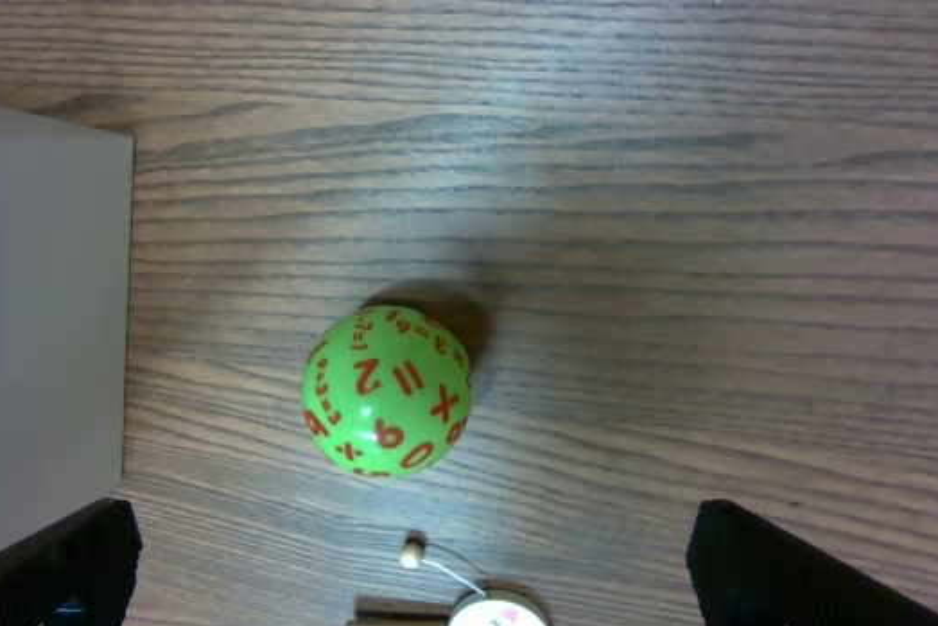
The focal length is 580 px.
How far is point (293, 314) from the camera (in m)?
0.264
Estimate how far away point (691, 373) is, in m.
0.232
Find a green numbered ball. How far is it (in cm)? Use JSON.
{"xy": [388, 361], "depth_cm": 19.8}
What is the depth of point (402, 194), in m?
0.237
